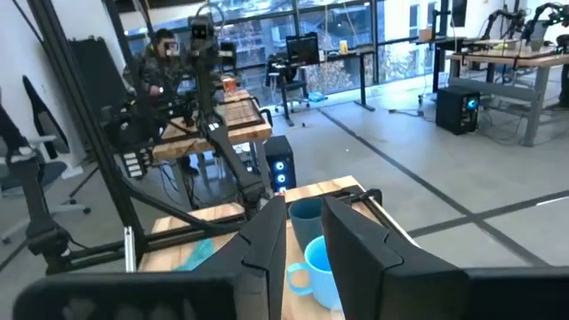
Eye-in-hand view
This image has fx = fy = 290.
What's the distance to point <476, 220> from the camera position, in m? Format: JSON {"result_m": 2.07}
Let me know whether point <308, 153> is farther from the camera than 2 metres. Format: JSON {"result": true}
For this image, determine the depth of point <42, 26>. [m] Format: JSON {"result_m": 0.64}
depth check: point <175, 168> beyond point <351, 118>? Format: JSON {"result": false}
